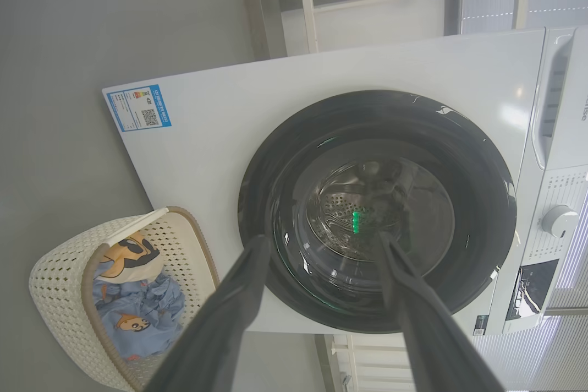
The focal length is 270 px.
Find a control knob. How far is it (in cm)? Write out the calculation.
Pixel: (560, 219)
Edge pixels: (545, 213), (574, 228)
Span in the image = √((574 - 545)² + (228 - 213)²) = 33 px
True span ≈ 5.8 cm
Distance = focal length · true span / span in the image = 270 · 5.8 / 33 = 47.5 cm
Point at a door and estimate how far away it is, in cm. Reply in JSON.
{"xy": [472, 165], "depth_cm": 41.7}
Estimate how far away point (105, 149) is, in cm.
48.4
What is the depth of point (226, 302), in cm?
7.6
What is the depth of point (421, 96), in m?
0.38
